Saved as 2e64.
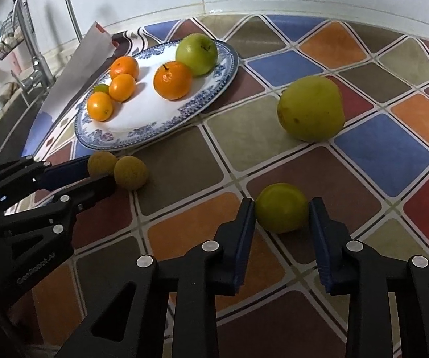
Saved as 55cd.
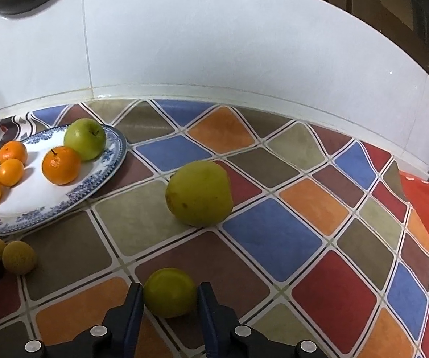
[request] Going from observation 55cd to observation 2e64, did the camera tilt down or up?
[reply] Down.
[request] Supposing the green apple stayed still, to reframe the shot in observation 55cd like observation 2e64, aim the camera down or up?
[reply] Down.
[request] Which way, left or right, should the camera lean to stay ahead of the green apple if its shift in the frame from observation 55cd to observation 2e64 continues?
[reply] Right.
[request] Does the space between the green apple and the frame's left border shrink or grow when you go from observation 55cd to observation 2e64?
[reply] Grow.
